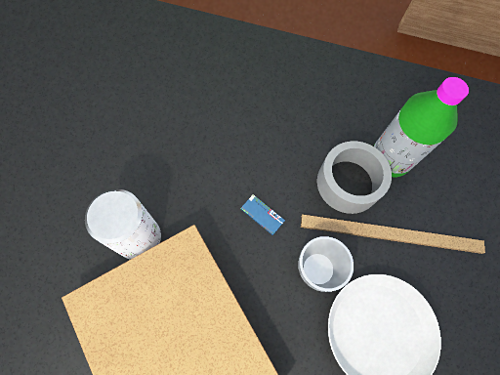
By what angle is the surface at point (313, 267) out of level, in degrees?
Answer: Around 0 degrees
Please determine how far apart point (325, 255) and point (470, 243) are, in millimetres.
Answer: Around 218 mm
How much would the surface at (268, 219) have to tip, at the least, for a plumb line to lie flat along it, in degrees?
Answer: Around 90 degrees
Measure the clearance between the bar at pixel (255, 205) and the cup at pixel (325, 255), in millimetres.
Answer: Around 52 mm
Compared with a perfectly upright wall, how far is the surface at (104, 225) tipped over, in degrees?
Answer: Around 90 degrees
